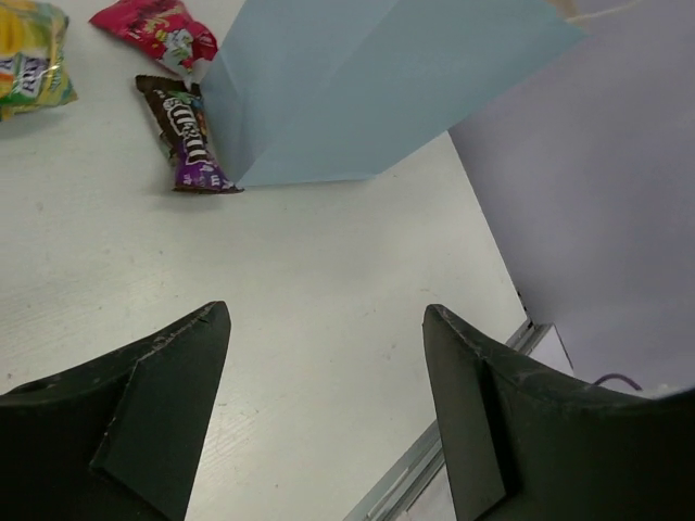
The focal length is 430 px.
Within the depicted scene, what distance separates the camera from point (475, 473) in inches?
3.67

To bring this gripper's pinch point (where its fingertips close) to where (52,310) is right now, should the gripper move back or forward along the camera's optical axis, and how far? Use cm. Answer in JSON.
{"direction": "forward", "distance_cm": 14.4}

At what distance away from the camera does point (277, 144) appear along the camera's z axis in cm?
35.4

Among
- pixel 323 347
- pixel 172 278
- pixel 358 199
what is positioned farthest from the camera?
pixel 358 199

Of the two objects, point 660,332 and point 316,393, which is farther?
point 660,332

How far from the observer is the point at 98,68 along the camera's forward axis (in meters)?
0.36

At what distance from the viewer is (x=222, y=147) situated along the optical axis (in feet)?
1.31

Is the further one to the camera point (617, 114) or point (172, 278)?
point (617, 114)

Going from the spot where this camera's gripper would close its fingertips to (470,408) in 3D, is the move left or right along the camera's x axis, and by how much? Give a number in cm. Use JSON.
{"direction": "right", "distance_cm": 3.5}

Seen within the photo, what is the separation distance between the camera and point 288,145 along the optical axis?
362 millimetres

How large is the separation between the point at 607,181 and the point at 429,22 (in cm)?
51.5

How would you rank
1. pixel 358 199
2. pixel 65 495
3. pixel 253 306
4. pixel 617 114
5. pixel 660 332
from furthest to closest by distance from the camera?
pixel 660 332 → pixel 617 114 → pixel 358 199 → pixel 253 306 → pixel 65 495

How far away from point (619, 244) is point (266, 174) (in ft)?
1.85

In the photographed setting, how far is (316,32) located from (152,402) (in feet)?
0.91

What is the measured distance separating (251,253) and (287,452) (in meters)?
0.18

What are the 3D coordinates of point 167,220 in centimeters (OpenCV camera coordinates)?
(-14.7, -3.8, 36.4)

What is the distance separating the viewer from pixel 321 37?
0.949 ft

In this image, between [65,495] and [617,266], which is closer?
[65,495]

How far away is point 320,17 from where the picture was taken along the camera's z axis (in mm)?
286

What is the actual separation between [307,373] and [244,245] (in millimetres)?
139

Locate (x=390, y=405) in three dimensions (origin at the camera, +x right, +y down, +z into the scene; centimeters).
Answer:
(5.7, 15.8, 47.7)

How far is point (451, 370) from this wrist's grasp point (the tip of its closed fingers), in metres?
0.05

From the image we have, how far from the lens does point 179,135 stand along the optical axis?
36.1 centimetres

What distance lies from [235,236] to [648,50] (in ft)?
1.96

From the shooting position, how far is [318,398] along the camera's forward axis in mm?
417

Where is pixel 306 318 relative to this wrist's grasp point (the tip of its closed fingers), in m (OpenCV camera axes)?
(-0.028, 0.038, 0.284)

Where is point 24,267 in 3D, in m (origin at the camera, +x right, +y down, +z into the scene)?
(-0.216, 0.002, 0.289)
